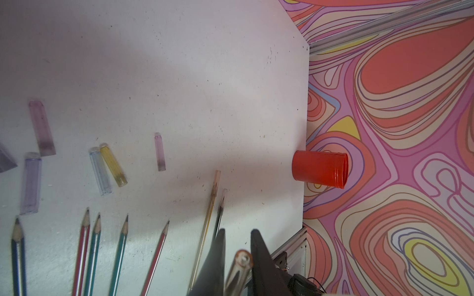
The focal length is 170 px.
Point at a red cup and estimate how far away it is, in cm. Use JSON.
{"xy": [320, 168], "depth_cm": 51.9}
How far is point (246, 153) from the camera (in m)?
0.388
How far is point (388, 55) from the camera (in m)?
0.566
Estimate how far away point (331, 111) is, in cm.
67.2
